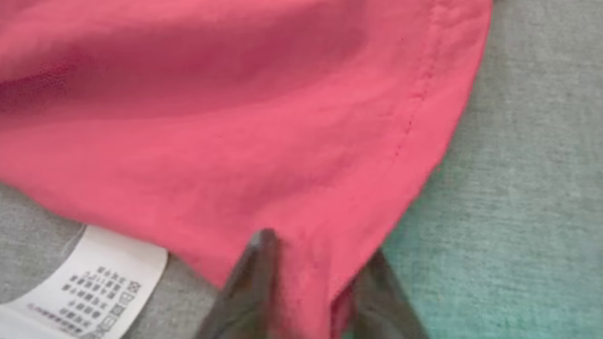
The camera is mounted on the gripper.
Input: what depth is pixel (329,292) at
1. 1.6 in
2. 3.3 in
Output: 2
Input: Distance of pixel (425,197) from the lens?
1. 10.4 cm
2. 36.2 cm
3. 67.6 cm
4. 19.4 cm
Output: 1
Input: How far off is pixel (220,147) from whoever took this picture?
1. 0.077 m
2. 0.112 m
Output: 2
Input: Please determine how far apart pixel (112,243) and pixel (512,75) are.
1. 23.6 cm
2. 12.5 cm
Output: 2
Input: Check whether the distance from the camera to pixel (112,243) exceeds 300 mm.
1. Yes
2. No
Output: 2
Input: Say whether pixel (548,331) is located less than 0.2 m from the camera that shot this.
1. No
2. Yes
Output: 2
